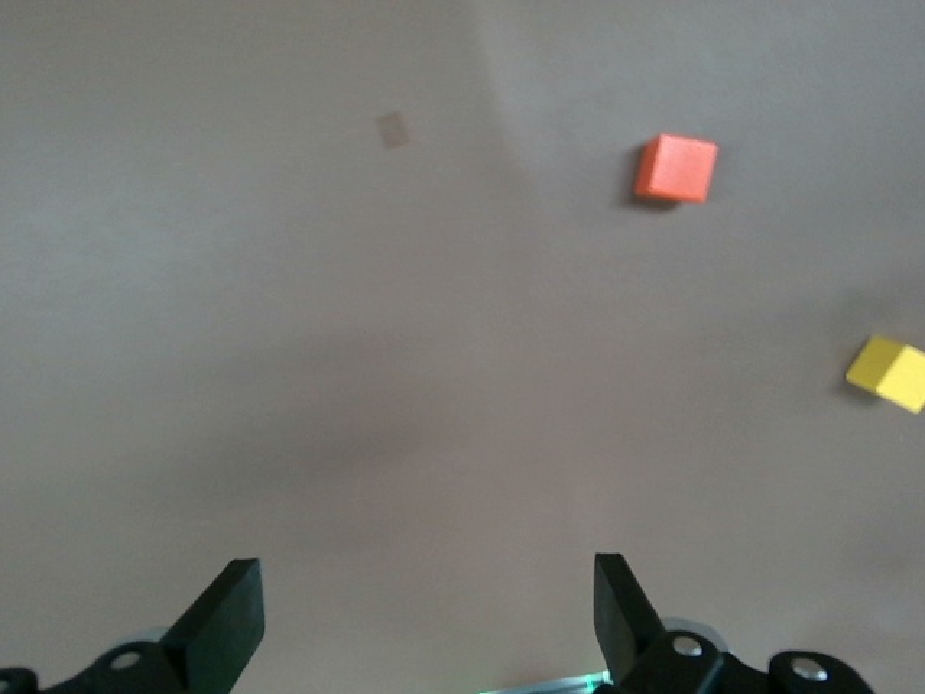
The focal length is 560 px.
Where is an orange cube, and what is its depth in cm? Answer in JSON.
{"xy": [675, 169], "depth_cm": 47.7}
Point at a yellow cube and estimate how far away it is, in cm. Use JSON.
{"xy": [885, 370], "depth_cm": 53.1}
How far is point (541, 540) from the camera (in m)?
0.62
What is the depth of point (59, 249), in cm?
54.5
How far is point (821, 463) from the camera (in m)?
0.59
